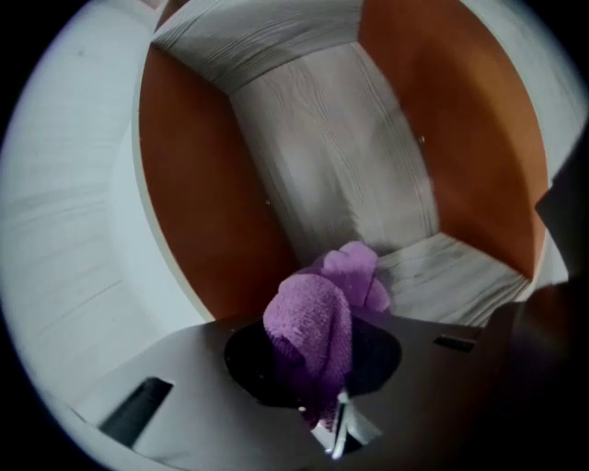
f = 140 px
Say the depth of the point at (336,135).

14.0 cm

i need the depth for the point at (270,175)

16.6 cm

Say which is more distant from the camera: the point at (370,136) or the point at (408,233).

the point at (408,233)

Kindly provide the distance between the point at (320,197) and the point at (370,136).

9.5 cm

